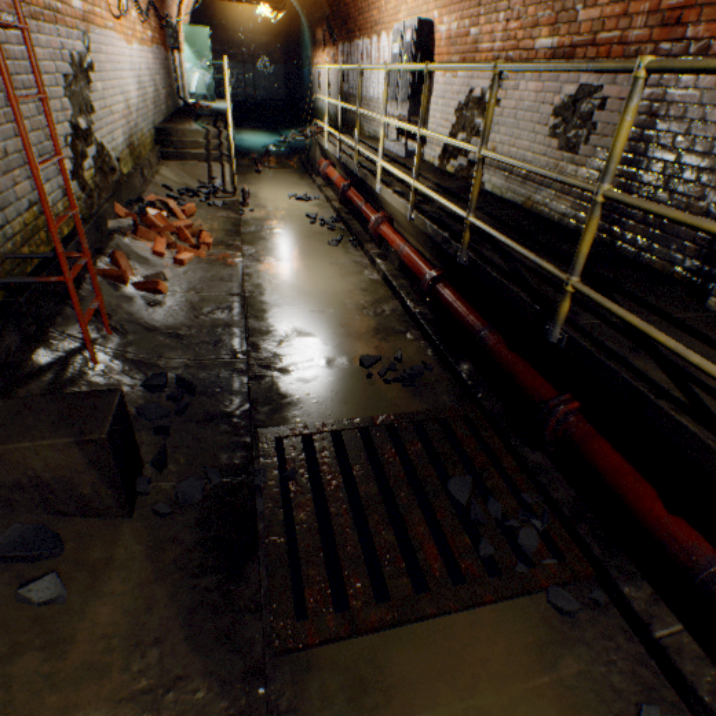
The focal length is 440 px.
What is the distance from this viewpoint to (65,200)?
4042mm

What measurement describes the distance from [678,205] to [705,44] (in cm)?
101

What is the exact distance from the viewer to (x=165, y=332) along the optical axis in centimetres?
371

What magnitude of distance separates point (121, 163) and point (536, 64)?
220 inches

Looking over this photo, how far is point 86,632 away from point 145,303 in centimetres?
284

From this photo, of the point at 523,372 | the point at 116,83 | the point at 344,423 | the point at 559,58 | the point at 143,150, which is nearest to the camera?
the point at 523,372

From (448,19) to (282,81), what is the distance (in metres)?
18.1

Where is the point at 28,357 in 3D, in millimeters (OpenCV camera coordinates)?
(-2027, -4, 2789)

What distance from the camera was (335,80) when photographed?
13.7 m

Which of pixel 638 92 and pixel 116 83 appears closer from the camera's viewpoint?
pixel 638 92

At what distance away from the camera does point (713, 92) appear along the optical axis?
9.26 ft

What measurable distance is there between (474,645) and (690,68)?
2478 mm

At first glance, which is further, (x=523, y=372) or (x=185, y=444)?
(x=523, y=372)

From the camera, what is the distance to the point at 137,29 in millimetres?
7576

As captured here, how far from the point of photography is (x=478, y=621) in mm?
2019

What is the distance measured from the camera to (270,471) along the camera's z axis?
267 cm

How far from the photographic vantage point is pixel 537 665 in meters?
1.87

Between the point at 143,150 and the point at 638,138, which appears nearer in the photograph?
the point at 638,138

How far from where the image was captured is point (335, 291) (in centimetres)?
509

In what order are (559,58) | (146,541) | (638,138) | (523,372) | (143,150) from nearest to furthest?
1. (146,541)
2. (523,372)
3. (638,138)
4. (559,58)
5. (143,150)

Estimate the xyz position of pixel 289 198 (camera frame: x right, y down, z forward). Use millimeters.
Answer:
(-1316, -3099, 8648)

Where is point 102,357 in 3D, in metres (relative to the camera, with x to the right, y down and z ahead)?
(-1.78, 0.00, 3.14)

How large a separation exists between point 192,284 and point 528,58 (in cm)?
426
